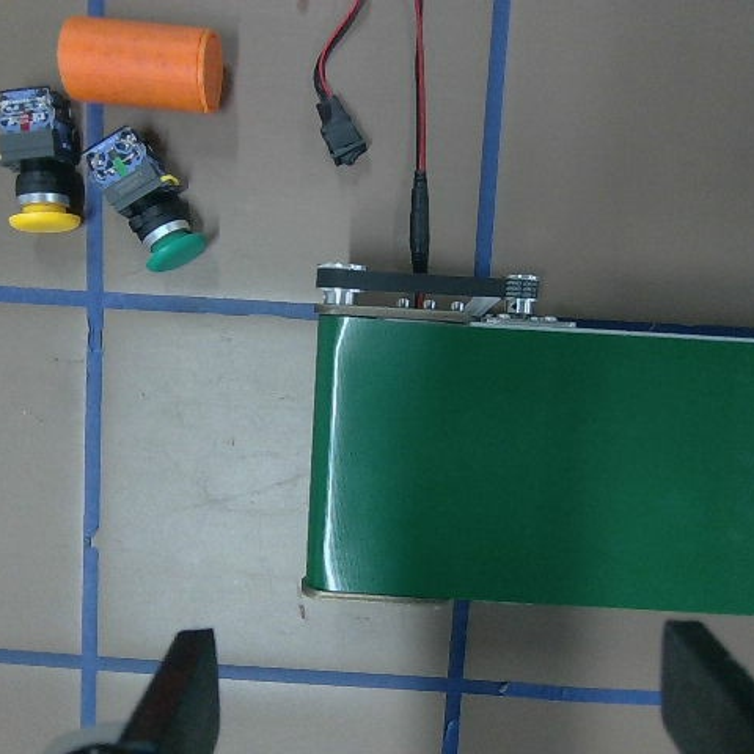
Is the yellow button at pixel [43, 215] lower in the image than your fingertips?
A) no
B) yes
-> A
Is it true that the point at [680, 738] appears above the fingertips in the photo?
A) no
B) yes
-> A
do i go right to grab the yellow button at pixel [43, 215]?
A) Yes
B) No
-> B
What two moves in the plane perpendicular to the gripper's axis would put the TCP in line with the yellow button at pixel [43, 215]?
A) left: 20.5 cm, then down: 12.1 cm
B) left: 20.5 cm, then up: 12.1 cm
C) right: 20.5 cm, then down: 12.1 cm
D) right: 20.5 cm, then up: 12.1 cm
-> B
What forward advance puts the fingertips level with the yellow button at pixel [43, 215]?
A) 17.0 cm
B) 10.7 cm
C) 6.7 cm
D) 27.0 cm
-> D
